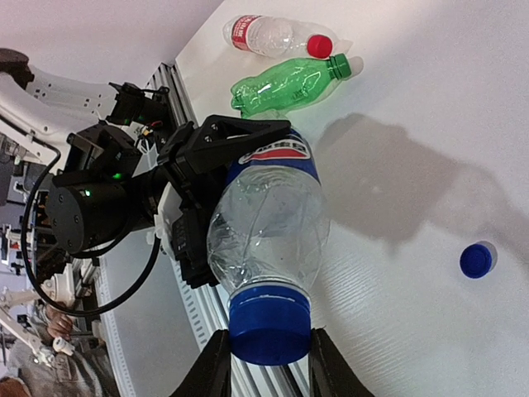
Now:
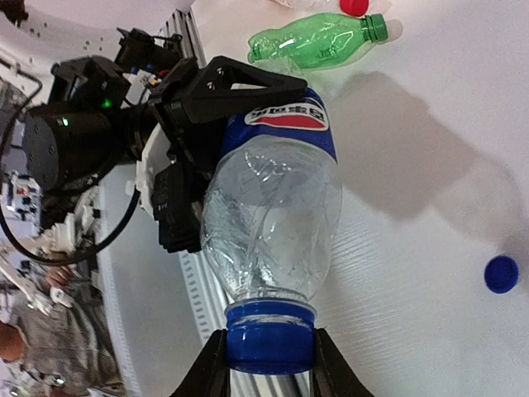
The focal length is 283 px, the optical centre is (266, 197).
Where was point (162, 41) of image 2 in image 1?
[151, 94]
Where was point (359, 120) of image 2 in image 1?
[333, 149]
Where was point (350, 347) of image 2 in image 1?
[349, 353]
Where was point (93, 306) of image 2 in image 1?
[96, 355]
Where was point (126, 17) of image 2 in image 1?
[114, 72]
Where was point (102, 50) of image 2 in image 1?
[100, 106]
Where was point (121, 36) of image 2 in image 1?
[116, 92]
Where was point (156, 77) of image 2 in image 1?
[148, 128]
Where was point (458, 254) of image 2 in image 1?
[434, 251]
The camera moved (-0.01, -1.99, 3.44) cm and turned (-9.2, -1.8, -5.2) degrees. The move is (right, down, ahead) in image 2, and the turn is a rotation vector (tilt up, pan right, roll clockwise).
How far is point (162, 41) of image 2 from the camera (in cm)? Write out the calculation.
In image 1: (151, 94)
Lens distortion: too large to triangulate
Depth by eye ≈ 57.6 cm
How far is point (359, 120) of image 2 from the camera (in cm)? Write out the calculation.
In image 1: (333, 149)
Lens distortion: too large to triangulate
Depth by eye ≈ 27.2 cm
